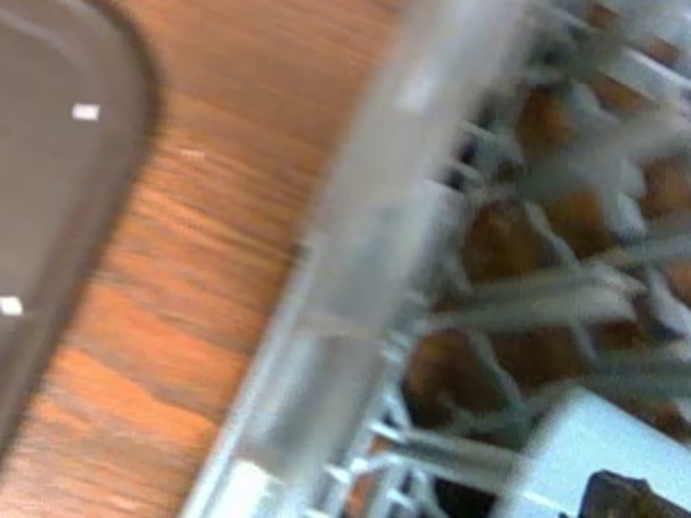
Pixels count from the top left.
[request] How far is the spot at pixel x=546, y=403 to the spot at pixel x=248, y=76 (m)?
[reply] 0.160
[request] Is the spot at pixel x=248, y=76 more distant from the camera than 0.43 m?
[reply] No.
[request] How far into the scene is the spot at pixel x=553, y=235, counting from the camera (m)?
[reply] 0.285
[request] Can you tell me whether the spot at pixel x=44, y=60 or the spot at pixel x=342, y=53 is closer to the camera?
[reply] spot at pixel x=44, y=60
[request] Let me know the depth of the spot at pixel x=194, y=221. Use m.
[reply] 0.266
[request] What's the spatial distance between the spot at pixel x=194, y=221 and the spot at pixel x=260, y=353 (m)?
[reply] 0.054
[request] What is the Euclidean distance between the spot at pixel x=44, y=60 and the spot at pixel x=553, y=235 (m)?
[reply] 0.195
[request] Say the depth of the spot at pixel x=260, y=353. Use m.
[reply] 0.267
